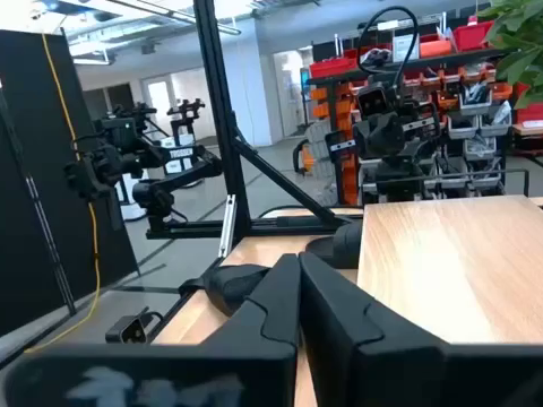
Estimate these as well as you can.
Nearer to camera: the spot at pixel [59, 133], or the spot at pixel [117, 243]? spot at pixel [59, 133]
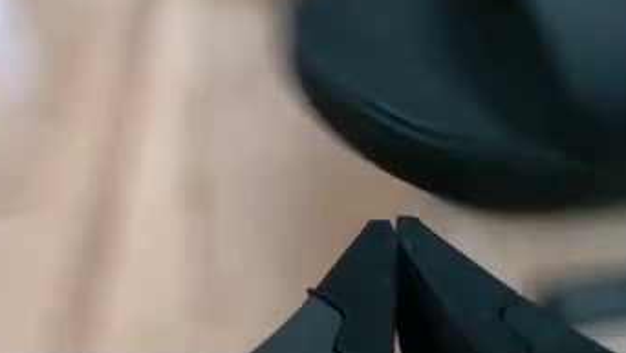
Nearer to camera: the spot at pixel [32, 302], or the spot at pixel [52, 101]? spot at pixel [32, 302]
